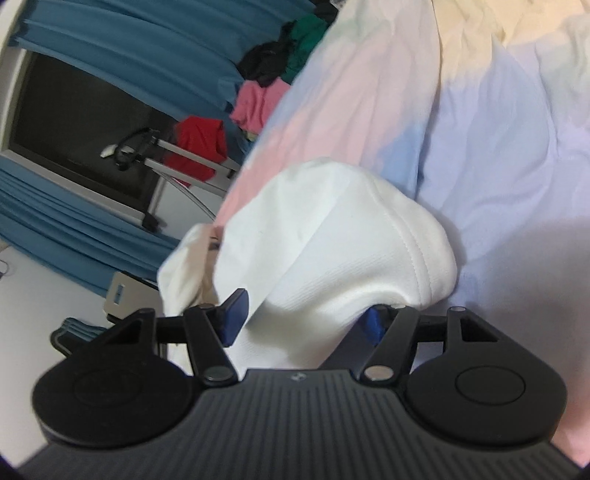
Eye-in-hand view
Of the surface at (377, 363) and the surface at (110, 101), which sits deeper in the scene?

the surface at (110, 101)

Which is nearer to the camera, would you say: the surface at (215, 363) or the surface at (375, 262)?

the surface at (215, 363)

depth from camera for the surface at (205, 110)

135.9 cm

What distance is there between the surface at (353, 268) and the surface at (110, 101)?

184.3 cm

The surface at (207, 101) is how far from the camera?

134.1 cm

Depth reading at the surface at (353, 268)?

12.4 cm

